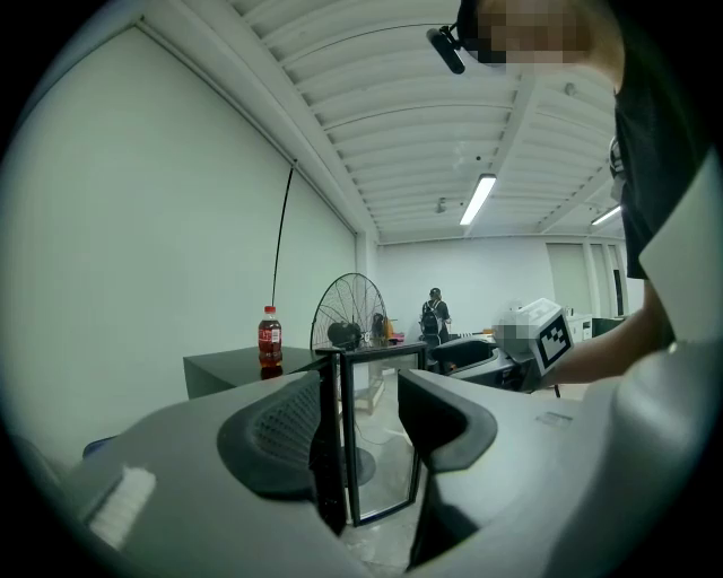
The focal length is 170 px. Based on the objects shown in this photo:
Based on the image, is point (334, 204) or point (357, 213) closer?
point (334, 204)

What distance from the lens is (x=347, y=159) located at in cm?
175.3

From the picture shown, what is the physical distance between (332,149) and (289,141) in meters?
0.577

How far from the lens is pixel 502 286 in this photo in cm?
328.4

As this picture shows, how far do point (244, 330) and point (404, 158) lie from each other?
234.3 cm

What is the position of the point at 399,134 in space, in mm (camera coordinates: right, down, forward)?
(383, -1591, 1398)

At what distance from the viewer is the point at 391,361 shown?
0.609 m

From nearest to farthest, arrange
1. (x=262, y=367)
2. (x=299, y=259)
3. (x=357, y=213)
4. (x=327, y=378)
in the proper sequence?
1. (x=262, y=367)
2. (x=327, y=378)
3. (x=299, y=259)
4. (x=357, y=213)

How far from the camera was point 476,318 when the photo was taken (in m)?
3.343

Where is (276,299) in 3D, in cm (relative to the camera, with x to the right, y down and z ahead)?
(-65.0, 9.0, 120.6)

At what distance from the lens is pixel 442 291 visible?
3.576m

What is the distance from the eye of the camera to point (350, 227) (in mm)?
2843

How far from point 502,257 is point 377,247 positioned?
3.011 metres

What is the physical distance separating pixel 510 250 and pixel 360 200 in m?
3.702

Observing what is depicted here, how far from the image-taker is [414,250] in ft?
12.581

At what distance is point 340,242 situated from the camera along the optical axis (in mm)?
2470
